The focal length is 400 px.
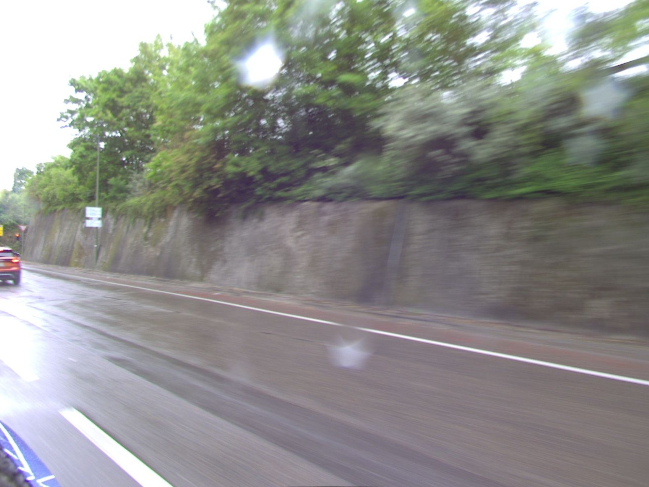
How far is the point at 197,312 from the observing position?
15.1 meters

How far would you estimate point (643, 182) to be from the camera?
19.2 ft

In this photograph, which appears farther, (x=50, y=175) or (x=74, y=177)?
(x=50, y=175)

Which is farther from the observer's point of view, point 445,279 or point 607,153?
point 445,279

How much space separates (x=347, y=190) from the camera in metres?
10.3

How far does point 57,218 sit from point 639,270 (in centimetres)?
4302

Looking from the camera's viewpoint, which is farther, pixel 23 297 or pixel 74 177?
pixel 74 177

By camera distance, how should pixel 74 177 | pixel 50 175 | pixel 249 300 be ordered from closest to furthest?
pixel 249 300 → pixel 74 177 → pixel 50 175

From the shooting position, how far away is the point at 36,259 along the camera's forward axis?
40.3 meters

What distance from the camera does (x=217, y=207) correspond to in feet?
50.2

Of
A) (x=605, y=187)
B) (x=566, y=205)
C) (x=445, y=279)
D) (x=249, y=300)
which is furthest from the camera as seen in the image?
(x=249, y=300)

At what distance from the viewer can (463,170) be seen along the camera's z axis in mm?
8163

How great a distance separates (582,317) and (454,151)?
3.72 metres

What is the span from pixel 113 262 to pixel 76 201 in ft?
50.3

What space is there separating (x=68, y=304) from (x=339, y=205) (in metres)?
7.77

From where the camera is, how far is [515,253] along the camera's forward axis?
689 cm

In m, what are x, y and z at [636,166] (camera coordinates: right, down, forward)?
(4.84, -1.17, 6.16)

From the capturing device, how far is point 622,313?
5.63 metres

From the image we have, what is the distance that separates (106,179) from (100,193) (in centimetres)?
166

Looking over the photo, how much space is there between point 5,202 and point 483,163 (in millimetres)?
89466

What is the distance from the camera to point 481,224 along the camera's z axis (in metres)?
7.49

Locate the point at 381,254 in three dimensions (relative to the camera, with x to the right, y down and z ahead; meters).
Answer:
(1.28, 0.24, 9.05)

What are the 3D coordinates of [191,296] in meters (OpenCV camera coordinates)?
(-4.22, 1.63, 13.00)
